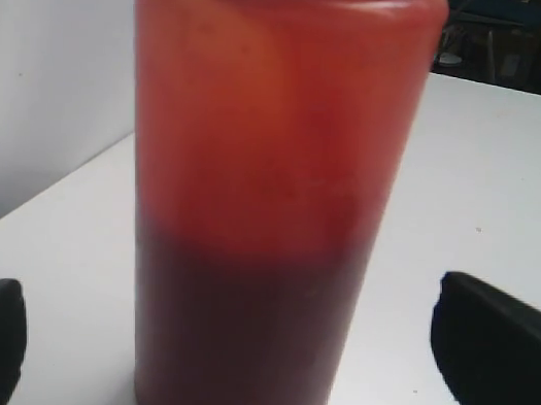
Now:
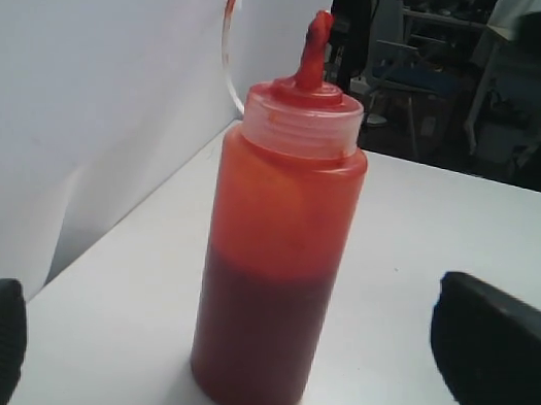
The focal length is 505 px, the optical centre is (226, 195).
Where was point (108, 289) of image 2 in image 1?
[53, 251]
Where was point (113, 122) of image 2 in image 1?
[59, 11]
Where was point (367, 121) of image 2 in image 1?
[439, 60]
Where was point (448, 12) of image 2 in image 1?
out of view
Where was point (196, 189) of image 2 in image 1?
hidden
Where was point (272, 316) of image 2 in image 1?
[244, 326]
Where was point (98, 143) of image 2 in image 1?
[33, 41]
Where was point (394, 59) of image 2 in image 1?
out of view
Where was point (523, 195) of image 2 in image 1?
out of view
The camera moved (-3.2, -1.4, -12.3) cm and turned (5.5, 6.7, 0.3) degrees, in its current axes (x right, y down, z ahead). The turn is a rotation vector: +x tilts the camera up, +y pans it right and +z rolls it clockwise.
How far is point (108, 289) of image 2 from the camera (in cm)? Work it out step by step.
Match in image 1: (53, 251)
Lens distortion: small
Without the rotation = (53, 251) rotated by (-5.5, -6.7, -0.3) degrees = (-19, 306)
Shift in x = -19 - 108 = -127 px
Pixels from centre = -19 - 226 = -245 px
Depth = (focal length * move right - pixels from centre * move ahead) / shift = (505 * (-3.2) - (-245) * (-12.3)) / (-127) = (-1616 - 3013.5) / (-127) = -4629.5 / (-127) = 36.5 cm
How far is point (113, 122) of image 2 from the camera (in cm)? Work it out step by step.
Match in image 1: (59, 11)
Lens distortion: small
Without the rotation = (59, 11) rotated by (-5.5, -6.7, -0.3) degrees = (-4, 58)
Shift in x = -4 - 113 = -117 px
Pixels from centre = -4 - 226 = -230 px
Depth = (focal length * move right - pixels from centre * move ahead) / shift = (505 * (-3.2) - (-230) * (-12.3)) / (-117) = (-1616 - 2829) / (-117) = -4445 / (-117) = 38.0 cm
